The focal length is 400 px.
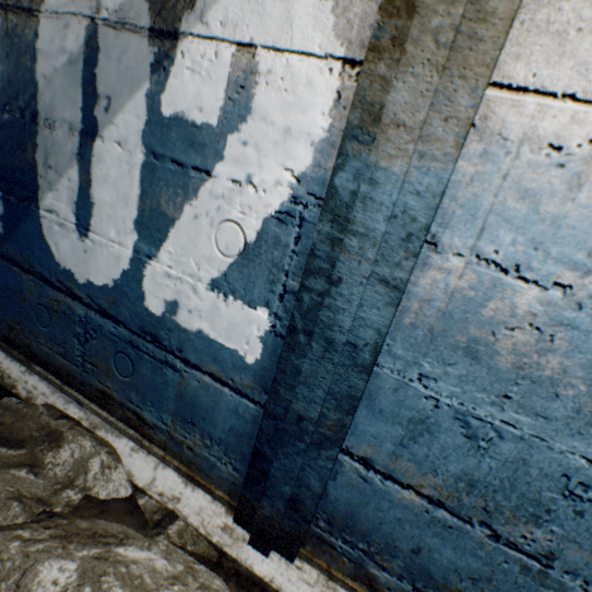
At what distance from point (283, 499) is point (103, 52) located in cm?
154

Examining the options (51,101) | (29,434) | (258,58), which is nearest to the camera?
(258,58)

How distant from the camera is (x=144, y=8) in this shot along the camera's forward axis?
118 centimetres

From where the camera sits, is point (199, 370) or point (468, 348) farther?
point (199, 370)

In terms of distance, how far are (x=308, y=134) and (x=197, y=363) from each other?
816 mm

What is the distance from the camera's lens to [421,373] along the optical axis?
1.06m

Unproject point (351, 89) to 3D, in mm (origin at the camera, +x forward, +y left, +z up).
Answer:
(996, -123, 481)

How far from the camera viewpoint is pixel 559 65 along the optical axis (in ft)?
2.74

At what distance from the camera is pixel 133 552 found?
49.8 inches

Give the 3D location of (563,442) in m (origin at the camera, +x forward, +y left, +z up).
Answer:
(0.96, -0.60, -0.34)

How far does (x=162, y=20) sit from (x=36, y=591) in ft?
5.47

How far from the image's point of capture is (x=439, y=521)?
3.70ft

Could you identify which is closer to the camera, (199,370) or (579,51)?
(579,51)

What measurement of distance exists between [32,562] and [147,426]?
574mm

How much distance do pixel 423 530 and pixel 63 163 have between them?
1713 millimetres

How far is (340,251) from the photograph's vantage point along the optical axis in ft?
3.35

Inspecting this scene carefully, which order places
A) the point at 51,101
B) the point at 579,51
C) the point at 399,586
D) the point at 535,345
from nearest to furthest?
1. the point at 579,51
2. the point at 535,345
3. the point at 399,586
4. the point at 51,101

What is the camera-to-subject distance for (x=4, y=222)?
1.70 m

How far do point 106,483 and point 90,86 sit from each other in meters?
1.45

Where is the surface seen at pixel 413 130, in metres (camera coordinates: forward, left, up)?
(0.90, -0.24, 0.34)

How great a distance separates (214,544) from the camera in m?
1.42

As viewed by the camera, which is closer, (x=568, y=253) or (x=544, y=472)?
(x=568, y=253)

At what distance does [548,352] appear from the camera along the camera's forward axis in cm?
94
